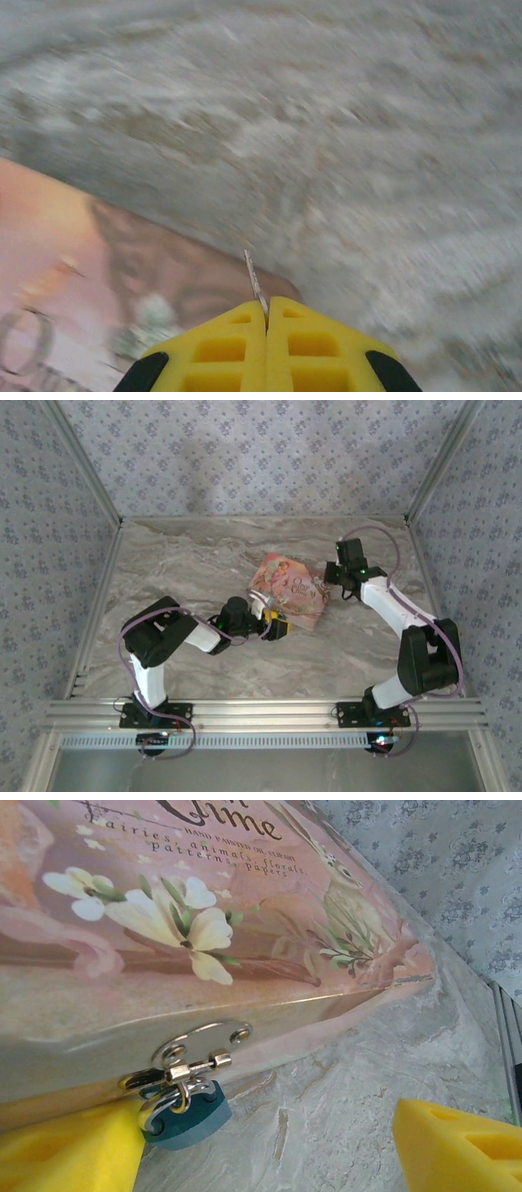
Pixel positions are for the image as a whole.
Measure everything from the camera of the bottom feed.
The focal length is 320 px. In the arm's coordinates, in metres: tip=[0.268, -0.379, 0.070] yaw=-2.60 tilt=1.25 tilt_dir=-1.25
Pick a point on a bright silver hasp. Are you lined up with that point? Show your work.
Bright silver hasp: pixel (196, 1053)
Going straight down, the gripper lands at: (198, 1159)
Offset right in the image: about -0.031 m
Offset up in the image: about 0.001 m
Image right, in the arm's axes = (cos(yaw), sin(yaw)) = (cos(-2.60), sin(-2.60)) = (-0.857, -0.516)
Image up, in the arm's axes = (-sin(yaw), cos(yaw)) = (0.516, -0.857)
Move = offset right * image right + offset up * image up = -0.031 * (-0.857, -0.516) + 0.001 * (0.516, -0.857) = (0.027, 0.015) m
Target = tip + move = (0.268, -0.379) + (0.027, 0.015) = (0.295, -0.364) m
Length of the move = sqrt(0.027^2 + 0.015^2) = 0.031 m
Lined up (within 0.02 m)? 0.031 >= 0.02, so no
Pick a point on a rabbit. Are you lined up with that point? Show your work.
Rabbit: pixel (352, 904)
Going straight down, the gripper lands at: (198, 1159)
Offset right in the image: about 0.013 m
Offset up in the image: about 0.072 m
Image right, in the arm's axes = (cos(yaw), sin(yaw)) = (cos(-2.60), sin(-2.60)) = (-0.857, -0.516)
Image up, in the arm's axes = (-sin(yaw), cos(yaw)) = (0.516, -0.857)
Move = offset right * image right + offset up * image up = 0.013 * (-0.857, -0.516) + 0.072 * (0.516, -0.857) = (0.026, -0.068) m
Target = tip + move = (0.268, -0.379) + (0.026, -0.068) = (0.294, -0.447) m
Length of the move = sqrt(0.026^2 + (-0.068)^2) = 0.073 m
Lined up (within 0.02 m)? 0.073 >= 0.02, so no
